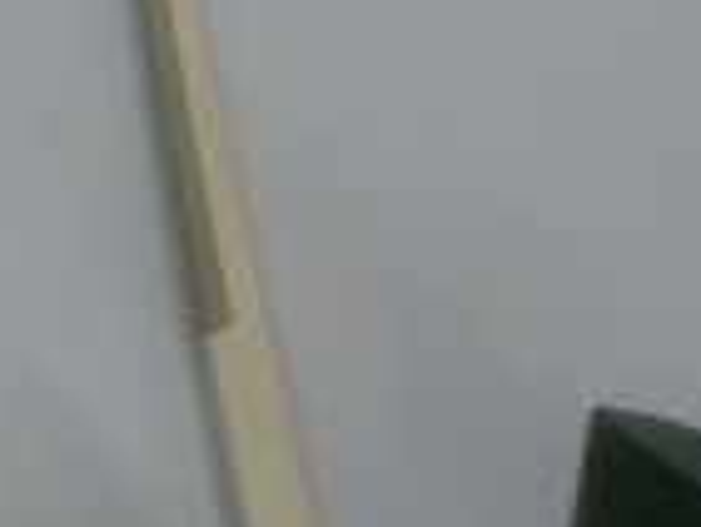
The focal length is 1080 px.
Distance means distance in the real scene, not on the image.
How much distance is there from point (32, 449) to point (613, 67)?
15.7 centimetres

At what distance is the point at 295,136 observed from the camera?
23.5cm

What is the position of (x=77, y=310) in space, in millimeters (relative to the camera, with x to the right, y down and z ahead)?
(-51, 9, 200)

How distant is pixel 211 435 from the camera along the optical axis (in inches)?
7.55

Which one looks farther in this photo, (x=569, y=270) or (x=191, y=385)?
(x=569, y=270)

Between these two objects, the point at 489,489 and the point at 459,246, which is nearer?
the point at 489,489

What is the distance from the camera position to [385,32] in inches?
10.15

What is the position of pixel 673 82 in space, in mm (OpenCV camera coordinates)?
(67, -38, 266)

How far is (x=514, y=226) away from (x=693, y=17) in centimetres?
7.9

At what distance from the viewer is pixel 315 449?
0.195 metres

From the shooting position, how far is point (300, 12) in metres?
0.256

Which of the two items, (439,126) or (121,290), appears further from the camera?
(439,126)

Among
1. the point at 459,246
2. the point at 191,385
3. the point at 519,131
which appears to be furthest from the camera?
the point at 519,131

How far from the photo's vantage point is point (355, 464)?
195 millimetres

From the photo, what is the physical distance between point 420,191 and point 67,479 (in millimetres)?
96

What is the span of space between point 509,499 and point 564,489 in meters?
0.010

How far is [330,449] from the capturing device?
7.70 inches

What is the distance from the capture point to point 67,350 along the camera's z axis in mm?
194

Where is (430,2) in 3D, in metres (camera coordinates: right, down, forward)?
(0.016, -0.059, 0.266)

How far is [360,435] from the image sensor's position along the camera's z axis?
0.652 feet

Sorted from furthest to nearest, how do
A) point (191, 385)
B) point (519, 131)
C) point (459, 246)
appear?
point (519, 131) > point (459, 246) > point (191, 385)

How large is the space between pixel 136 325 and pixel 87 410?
20 millimetres

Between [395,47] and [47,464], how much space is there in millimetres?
126
